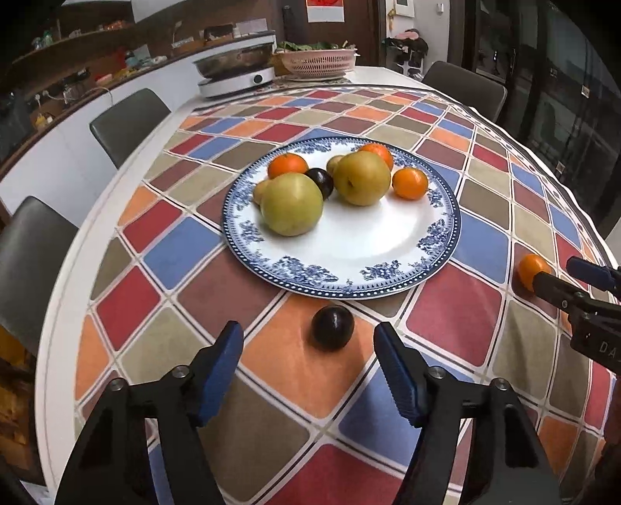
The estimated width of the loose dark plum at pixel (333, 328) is 2.5 centimetres.
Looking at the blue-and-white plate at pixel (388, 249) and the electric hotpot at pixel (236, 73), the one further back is the electric hotpot.
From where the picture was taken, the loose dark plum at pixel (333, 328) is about 12.6 centimetres away.
